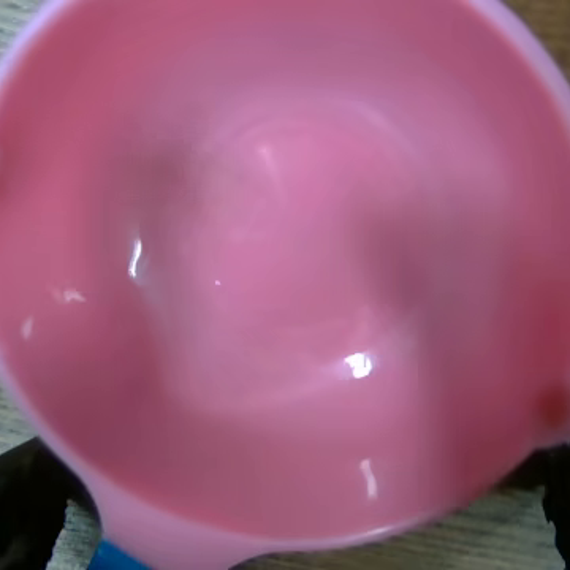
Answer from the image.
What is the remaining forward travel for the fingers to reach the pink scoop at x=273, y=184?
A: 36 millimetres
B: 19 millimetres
B
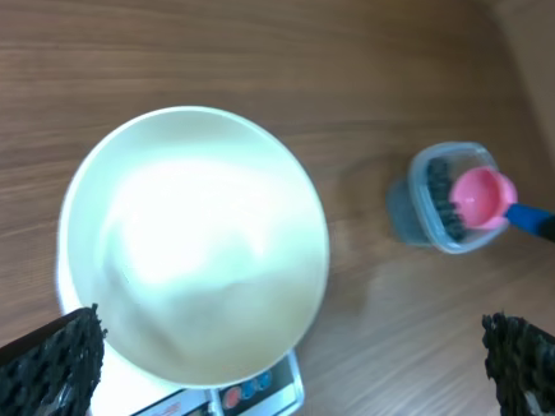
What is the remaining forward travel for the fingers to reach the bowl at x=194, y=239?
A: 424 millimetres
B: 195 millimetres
B
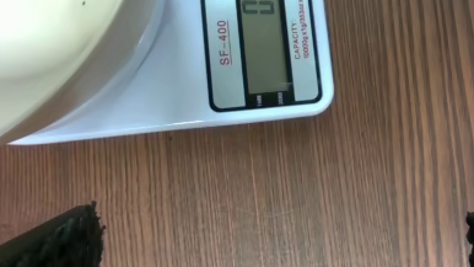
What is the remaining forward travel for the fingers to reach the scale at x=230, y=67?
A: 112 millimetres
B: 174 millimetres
A
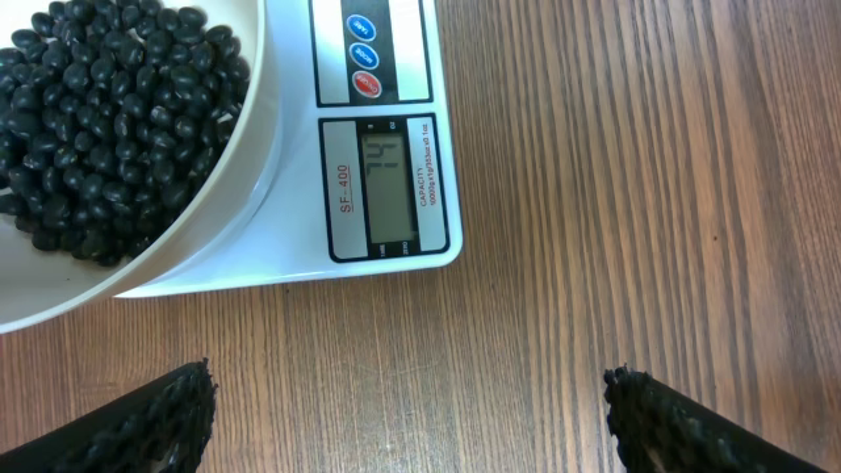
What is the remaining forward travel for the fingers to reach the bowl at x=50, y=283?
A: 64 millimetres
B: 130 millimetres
A
